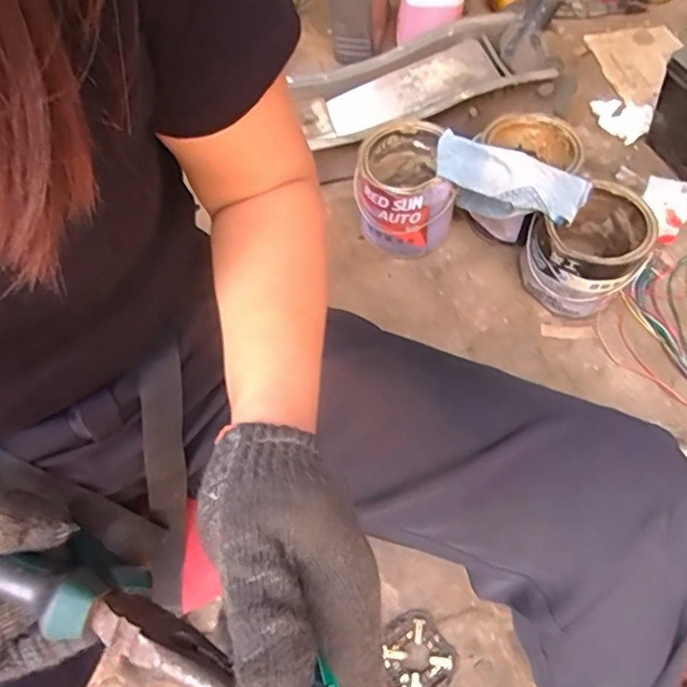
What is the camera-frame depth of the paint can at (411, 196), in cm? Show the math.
Opposite edges: (404, 120), (405, 257)
Physical size across the view ≈ 23.2 cm
Size in the image = √((405 − 404)² + (257 − 120)²) = 137 px
Focal length ≈ 570 px
Distance from the camera = focal length × physical size / size in the image = 570 × 23.2 / 137 = 96.5 cm
